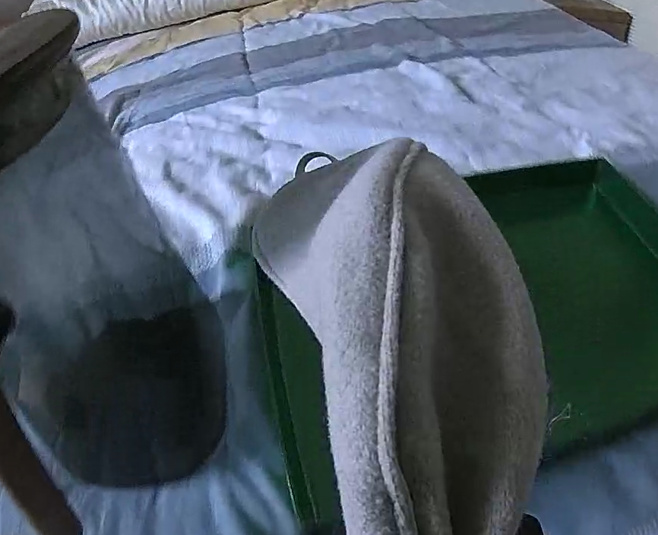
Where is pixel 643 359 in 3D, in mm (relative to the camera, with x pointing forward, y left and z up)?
(246, -196, -52)

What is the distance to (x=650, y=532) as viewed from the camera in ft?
0.561

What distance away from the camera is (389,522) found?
0.064 meters

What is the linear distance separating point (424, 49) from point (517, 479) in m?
0.714

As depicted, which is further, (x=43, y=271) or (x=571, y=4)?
(x=571, y=4)

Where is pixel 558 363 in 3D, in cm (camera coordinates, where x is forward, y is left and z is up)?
(25.5, -13.7, -5.5)

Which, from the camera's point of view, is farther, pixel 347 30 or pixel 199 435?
pixel 347 30

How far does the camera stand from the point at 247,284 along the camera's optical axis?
340mm

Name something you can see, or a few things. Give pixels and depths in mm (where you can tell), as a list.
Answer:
- smoky glass pitcher (58, 271)
- grey fleece pouch (423, 393): 78 mm

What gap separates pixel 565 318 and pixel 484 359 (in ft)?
0.749

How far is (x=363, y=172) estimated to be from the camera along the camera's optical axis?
0.114 m

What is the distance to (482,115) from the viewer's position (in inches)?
18.89

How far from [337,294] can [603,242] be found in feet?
1.046

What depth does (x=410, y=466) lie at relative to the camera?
0.228ft

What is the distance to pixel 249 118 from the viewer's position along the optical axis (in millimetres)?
560

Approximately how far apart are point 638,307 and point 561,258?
6.9 cm

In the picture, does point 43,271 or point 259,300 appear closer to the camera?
point 43,271

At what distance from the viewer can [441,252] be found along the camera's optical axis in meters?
0.099
